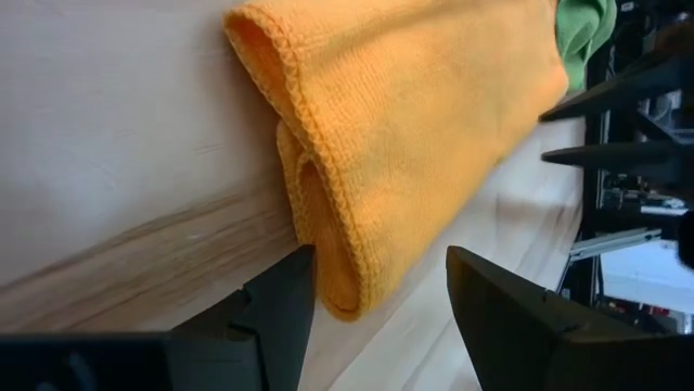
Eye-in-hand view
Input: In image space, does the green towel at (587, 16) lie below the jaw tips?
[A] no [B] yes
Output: A
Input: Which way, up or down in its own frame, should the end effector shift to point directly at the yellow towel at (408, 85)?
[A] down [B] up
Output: B
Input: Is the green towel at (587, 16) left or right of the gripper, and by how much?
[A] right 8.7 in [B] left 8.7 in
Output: A
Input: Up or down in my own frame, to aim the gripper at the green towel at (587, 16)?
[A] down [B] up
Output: B
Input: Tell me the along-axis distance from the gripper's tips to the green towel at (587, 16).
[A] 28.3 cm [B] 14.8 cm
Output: A
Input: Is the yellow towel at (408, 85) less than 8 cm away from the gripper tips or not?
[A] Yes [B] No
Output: A
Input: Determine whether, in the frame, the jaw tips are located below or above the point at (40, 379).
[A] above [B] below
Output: A
